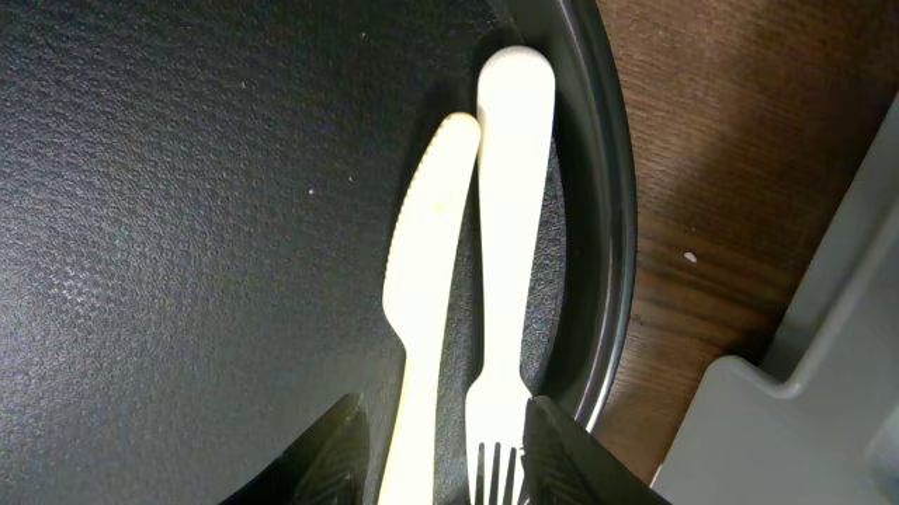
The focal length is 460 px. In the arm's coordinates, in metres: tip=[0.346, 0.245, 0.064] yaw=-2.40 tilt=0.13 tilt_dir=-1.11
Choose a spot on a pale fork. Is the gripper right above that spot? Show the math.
Pale fork: at (513, 211)
Going straight down, the gripper lands at: (439, 302)
Offset right in the picture ≈ 0.021 m
Offset up in the picture ≈ 0.032 m
Picture right, in the arm's axes = (cos(yaw), sin(yaw)) = (cos(-2.40), sin(-2.40)) = (-0.737, -0.675)
Picture up, in the arm's axes = (-sin(yaw), cos(yaw)) = (0.675, -0.737)
Move = offset right × picture right + offset up × picture up = 0.021 × (-0.737, -0.675) + 0.032 × (0.675, -0.737) = (0.006, -0.038) m
Goal = tip + move = (0.346, 0.245) + (0.006, -0.038) = (0.352, 0.207) m
Distance to move = √(0.006² + (-0.038)²) = 0.038 m
Lined up (within 0.02 m)? 0.038 ≥ 0.02, so no
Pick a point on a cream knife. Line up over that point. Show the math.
Cream knife: at (427, 240)
Going straight down, the gripper lands at: (439, 302)
Offset right in the picture ≈ -0.004 m
Offset up in the picture ≈ 0.022 m
Picture right, in the arm's axes = (cos(yaw), sin(yaw)) = (cos(-2.40), sin(-2.40)) = (-0.737, -0.675)
Picture up, in the arm's axes = (-sin(yaw), cos(yaw)) = (0.675, -0.737)
Move = offset right × picture right + offset up × picture up = -0.004 × (-0.737, -0.675) + 0.022 × (0.675, -0.737) = (0.018, -0.014) m
Goal = tip + move = (0.346, 0.245) + (0.018, -0.014) = (0.364, 0.231) m
Distance to move = √(0.018² + (-0.014)²) = 0.023 m
Lined up already (within 0.02 m)? 0.023 ≥ 0.02, so no
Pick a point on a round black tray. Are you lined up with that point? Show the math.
Round black tray: at (211, 211)
Going straight down, the gripper lands at: (439, 302)
Offset right in the picture ≈ -0.074 m
Offset up in the picture ≈ 0.030 m
Picture right, in the arm's axes = (cos(yaw), sin(yaw)) = (cos(-2.40), sin(-2.40)) = (-0.737, -0.675)
Picture up, in the arm's axes = (-sin(yaw), cos(yaw)) = (0.675, -0.737)
Move = offset right × picture right + offset up × picture up = -0.074 × (-0.737, -0.675) + 0.030 × (0.675, -0.737) = (0.075, 0.028) m
Goal = tip + move = (0.346, 0.245) + (0.075, 0.028) = (0.421, 0.273) m
Distance to move = √(0.075² + 0.028²) = 0.080 m
Lined up (within 0.02 m)? 0.080 ≥ 0.02, so no
